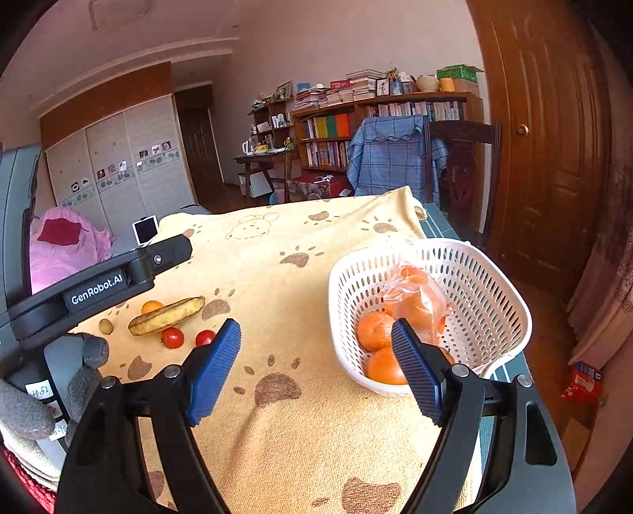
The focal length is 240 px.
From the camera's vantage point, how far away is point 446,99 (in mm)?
940

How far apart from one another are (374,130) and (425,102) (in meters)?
0.37

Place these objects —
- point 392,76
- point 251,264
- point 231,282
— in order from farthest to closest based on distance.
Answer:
1. point 392,76
2. point 251,264
3. point 231,282

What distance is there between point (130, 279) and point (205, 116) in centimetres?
595.1

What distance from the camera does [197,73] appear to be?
10.608 feet

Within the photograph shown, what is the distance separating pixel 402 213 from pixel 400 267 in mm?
253

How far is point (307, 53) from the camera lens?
1.73 m

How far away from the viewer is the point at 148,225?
1316 mm

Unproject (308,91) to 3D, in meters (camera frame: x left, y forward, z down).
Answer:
(0.045, 1.659, -1.385)

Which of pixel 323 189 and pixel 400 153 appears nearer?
pixel 400 153

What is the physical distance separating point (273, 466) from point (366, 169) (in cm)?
146.4

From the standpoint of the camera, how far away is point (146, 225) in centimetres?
131.2

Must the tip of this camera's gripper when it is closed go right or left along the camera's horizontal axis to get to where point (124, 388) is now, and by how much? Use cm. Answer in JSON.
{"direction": "left", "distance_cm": 7.1}

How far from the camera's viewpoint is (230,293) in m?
0.34

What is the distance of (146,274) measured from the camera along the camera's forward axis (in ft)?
0.29

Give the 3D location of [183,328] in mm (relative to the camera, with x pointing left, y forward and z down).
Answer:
(176, 286, 93)

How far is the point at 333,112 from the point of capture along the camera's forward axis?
5.478ft

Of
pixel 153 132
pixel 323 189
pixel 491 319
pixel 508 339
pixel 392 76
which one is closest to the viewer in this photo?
pixel 508 339

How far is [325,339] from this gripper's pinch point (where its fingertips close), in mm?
129

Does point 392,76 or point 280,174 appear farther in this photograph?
point 280,174

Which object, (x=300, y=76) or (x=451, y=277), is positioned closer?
(x=451, y=277)

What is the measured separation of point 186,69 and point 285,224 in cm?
458.1

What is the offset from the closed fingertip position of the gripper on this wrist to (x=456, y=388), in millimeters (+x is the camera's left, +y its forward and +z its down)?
(-47, -65, 7)

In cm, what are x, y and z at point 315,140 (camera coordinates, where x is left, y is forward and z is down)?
(-1.1, 194.9, -103.6)

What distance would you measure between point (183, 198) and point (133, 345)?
372.4cm

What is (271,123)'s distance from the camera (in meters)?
2.49

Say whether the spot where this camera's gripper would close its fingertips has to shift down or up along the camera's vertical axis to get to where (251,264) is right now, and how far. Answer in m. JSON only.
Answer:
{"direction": "up", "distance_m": 0.028}
